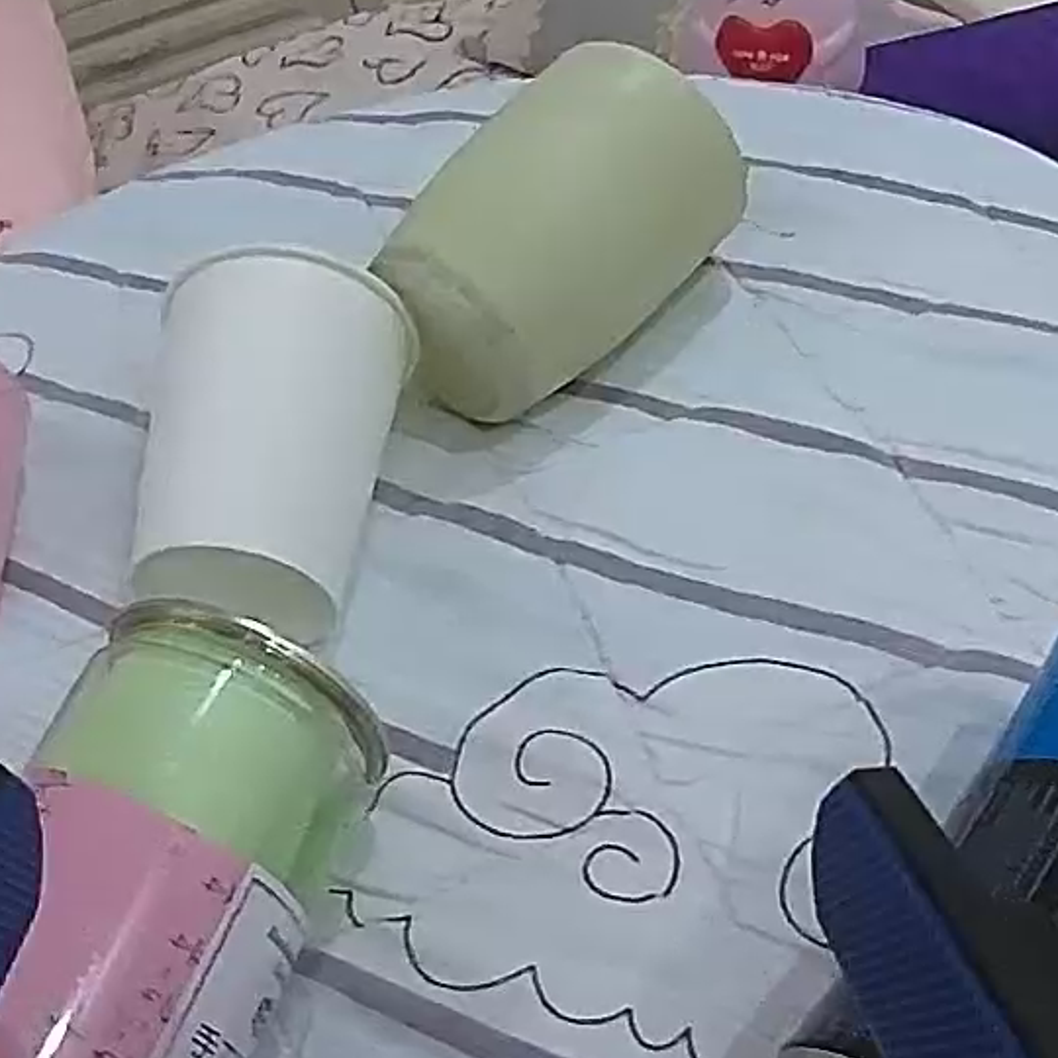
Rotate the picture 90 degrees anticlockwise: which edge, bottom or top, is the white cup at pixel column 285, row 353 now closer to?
bottom

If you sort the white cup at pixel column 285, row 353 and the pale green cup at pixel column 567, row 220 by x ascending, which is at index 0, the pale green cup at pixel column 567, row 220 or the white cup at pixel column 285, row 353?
the white cup

